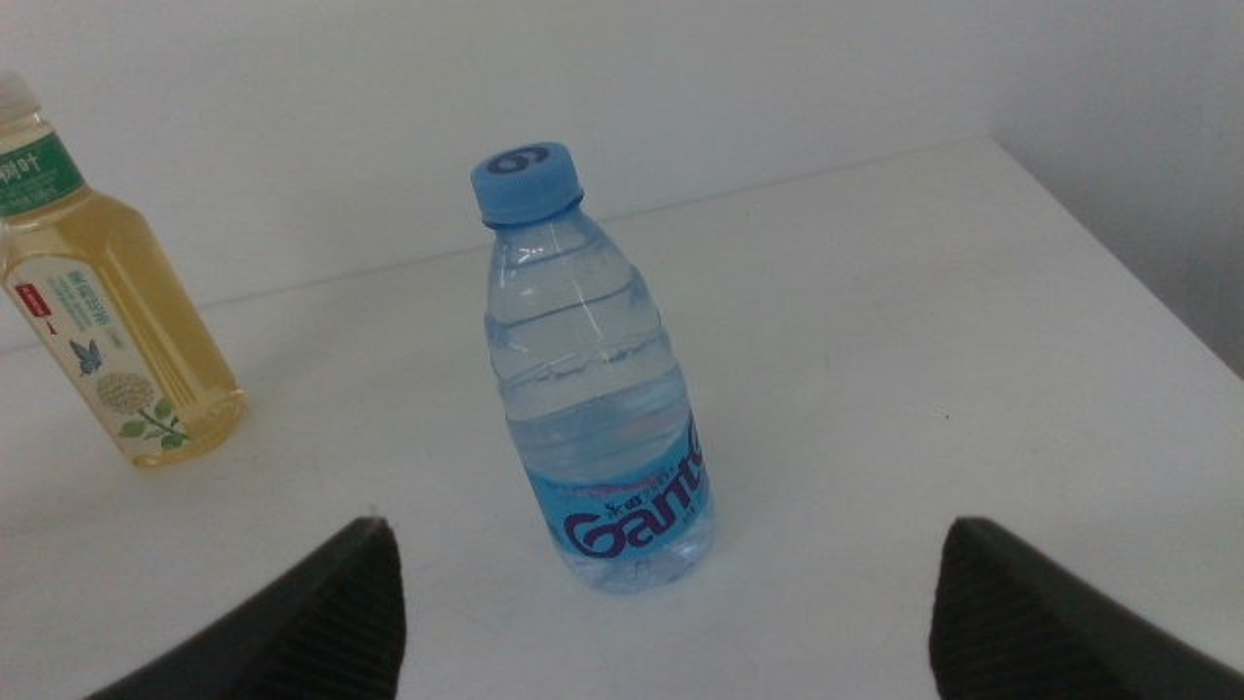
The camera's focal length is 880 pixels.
<question>Does the bottle located at <586, 366> measure less than 5 inches from side to side? Reply YES or NO.</question>
<answer>YES.</answer>
